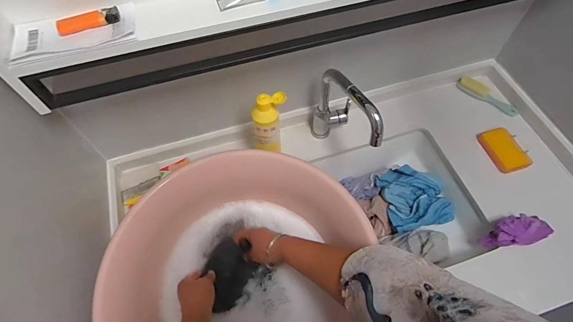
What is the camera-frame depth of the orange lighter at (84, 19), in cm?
45.0
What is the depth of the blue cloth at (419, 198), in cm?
80.4
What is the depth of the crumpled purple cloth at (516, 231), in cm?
67.6
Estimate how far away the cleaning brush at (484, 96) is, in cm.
88.1
